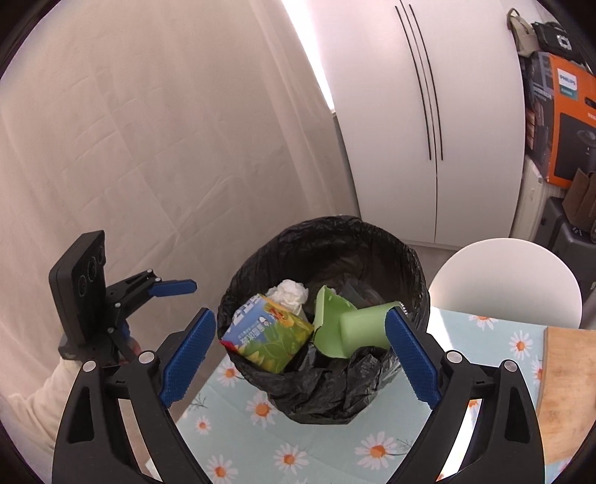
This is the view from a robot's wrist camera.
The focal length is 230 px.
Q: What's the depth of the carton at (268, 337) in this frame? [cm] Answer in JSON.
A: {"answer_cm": 23.2}
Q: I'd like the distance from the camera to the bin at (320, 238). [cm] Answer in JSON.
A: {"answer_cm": 34.9}
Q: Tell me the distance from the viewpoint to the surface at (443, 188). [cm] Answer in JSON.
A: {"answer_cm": 100.5}
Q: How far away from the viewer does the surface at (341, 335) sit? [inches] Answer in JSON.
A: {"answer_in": 10.1}
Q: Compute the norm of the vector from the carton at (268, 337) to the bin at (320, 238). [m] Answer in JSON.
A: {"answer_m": 0.173}
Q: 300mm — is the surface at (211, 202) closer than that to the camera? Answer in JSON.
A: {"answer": false}
